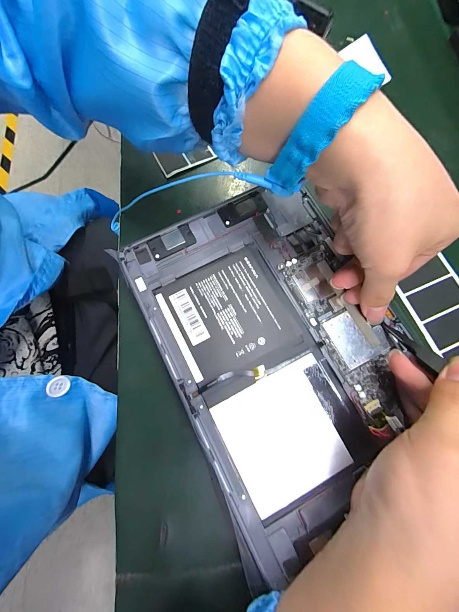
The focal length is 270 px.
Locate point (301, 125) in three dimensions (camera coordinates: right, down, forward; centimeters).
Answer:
(3.5, -8.7, 13.0)

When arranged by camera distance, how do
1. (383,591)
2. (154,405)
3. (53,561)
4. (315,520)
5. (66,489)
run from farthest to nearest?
(53,561) > (66,489) > (154,405) > (315,520) > (383,591)

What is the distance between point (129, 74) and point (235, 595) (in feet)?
1.029

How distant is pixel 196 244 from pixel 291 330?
10.3 cm

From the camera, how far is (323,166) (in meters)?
0.143

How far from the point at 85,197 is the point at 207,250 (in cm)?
32.3

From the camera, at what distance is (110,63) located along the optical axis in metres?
0.138

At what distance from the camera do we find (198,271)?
0.215m

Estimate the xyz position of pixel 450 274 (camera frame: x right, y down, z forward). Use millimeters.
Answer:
(197, -28, 240)

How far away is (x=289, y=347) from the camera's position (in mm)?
198

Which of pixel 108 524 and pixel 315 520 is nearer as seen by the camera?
pixel 315 520

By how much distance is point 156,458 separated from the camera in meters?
0.196

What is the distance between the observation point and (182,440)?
19.8 cm

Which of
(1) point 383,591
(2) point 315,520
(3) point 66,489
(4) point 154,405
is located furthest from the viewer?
(3) point 66,489

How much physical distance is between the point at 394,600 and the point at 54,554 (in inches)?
42.72

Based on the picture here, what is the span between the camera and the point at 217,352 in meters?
0.198

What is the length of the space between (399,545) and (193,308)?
0.557ft

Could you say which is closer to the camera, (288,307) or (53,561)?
(288,307)

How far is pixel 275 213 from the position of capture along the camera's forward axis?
22.9 cm

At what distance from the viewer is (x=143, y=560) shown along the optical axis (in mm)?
185

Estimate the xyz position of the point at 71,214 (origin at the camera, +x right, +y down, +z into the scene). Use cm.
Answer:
(-22.8, -13.2, 38.8)

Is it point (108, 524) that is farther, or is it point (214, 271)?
point (108, 524)

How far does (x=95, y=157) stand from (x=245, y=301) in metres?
1.309
